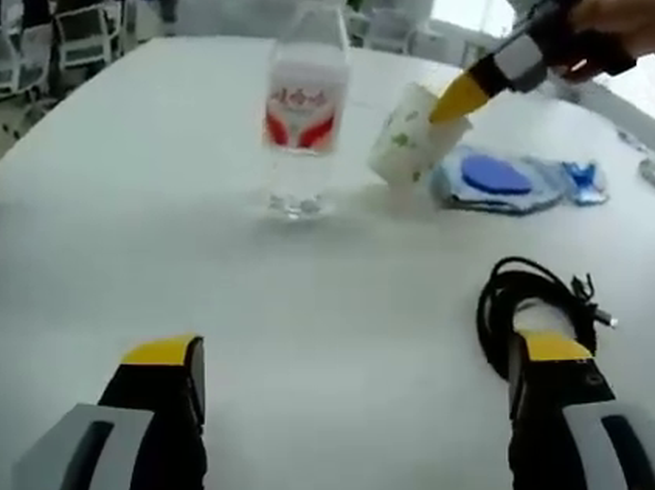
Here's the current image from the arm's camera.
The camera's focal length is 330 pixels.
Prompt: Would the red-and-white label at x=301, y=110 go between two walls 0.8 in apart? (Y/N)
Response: N

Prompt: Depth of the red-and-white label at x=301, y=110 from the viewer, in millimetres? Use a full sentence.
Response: From the viewpoint of this photo, the red-and-white label at x=301, y=110 is 200 mm away.

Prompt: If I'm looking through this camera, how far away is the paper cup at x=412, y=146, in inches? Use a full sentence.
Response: The distance from the camera to the paper cup at x=412, y=146 is 10.3 in.

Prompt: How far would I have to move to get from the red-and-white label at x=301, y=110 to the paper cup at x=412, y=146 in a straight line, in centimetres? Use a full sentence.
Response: The direct distance between the red-and-white label at x=301, y=110 and the paper cup at x=412, y=146 works out to 10.2 cm.

